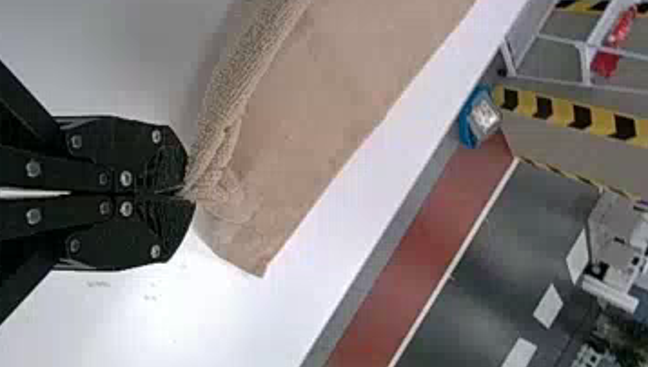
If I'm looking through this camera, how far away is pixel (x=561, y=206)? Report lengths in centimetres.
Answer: 437.4 centimetres
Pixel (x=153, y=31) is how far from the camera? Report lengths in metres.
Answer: 0.269 metres
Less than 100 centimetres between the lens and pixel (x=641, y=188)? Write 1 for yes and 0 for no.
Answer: 0
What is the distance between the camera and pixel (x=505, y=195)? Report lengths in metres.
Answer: 3.097 metres
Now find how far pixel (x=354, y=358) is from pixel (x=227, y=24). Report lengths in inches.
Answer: 96.6 inches
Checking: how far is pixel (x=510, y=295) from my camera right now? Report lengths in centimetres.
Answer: 438.9 centimetres
